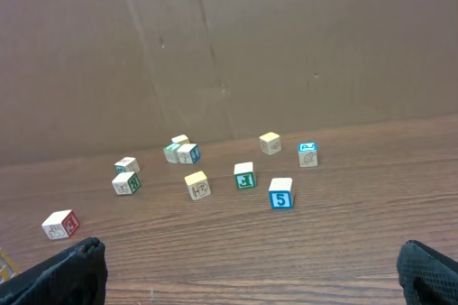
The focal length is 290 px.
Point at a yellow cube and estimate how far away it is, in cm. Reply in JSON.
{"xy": [196, 180], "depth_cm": 45.6}
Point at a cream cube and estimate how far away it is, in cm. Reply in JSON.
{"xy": [270, 142], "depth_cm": 54.1}
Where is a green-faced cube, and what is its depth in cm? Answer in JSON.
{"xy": [244, 175], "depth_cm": 45.4}
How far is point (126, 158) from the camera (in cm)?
57.8
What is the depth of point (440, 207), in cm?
35.0
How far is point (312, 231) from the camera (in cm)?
35.4
